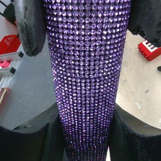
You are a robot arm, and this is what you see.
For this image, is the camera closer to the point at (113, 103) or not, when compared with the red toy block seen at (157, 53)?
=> yes
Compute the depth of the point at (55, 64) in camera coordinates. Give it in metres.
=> 0.07 m
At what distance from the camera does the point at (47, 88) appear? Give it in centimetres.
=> 61 cm
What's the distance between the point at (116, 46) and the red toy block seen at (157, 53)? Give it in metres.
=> 0.45 m
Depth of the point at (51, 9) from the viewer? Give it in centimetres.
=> 6 cm
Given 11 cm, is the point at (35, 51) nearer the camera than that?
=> yes
